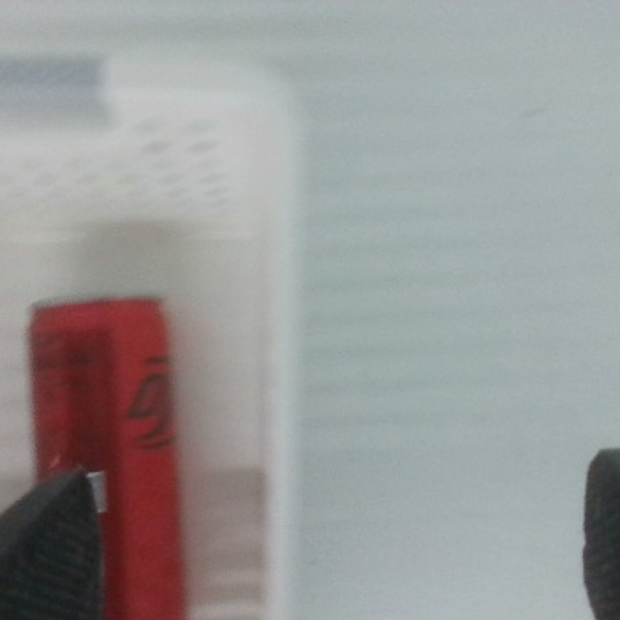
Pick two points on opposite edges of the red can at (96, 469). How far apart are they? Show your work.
Real size ≈ 5.0 cm
Endpoints: (35, 473), (178, 464)
Apparent size = √((178 - 35)² + (473 - 464)²) = 143 px
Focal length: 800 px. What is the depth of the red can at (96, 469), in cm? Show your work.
Distance = focal length × real size / apparent size = 800 × 5.0 / 143 = 28.0 cm
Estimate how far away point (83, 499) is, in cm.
11.0
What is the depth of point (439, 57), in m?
0.382
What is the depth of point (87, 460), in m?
0.282
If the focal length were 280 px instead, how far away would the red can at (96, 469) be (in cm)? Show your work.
Distance = focal length × real size / apparent size = 280 × 5.0 / 143 = 9.8 cm
